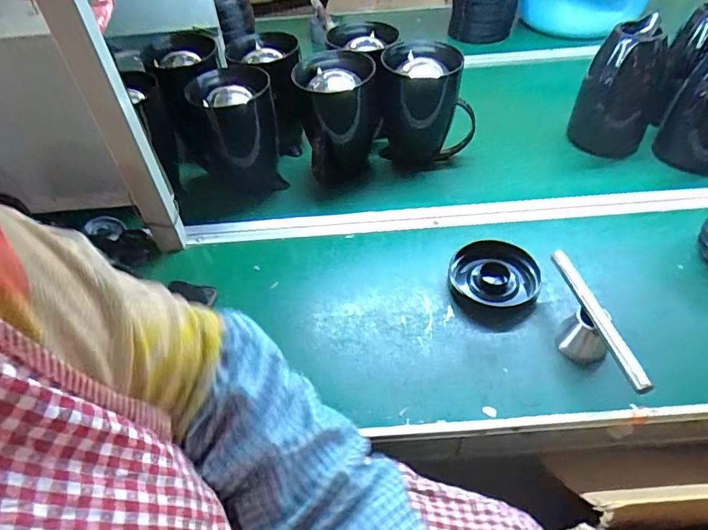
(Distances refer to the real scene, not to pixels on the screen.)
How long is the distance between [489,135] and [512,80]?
24.2 cm

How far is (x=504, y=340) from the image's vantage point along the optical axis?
0.63 meters

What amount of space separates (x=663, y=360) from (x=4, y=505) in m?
0.69

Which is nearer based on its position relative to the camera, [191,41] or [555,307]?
[555,307]

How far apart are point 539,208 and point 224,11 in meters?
0.81

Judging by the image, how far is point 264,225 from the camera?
78.8 centimetres

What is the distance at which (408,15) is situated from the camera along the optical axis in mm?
1334

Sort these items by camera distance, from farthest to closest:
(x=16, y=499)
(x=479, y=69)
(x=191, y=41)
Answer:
(x=479, y=69), (x=191, y=41), (x=16, y=499)

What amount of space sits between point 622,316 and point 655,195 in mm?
256

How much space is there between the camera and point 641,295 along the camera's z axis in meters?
0.68

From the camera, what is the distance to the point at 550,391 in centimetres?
57.9

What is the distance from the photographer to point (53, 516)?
0.633 feet

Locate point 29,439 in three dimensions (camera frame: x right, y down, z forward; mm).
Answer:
(-130, 70, 194)

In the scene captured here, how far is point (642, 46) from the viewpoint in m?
0.78

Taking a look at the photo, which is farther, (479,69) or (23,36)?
(479,69)

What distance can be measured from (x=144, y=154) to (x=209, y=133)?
0.17m

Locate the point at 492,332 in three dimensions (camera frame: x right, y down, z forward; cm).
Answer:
(18.2, 8.9, 63.6)

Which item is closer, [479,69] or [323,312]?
[323,312]

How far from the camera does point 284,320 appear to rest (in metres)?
0.66

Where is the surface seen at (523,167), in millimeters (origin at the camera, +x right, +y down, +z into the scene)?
(316, -182, 904)

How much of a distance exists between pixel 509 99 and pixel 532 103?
0.192 ft

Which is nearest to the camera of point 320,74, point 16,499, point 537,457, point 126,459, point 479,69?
point 16,499

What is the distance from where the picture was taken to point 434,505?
40.7 centimetres
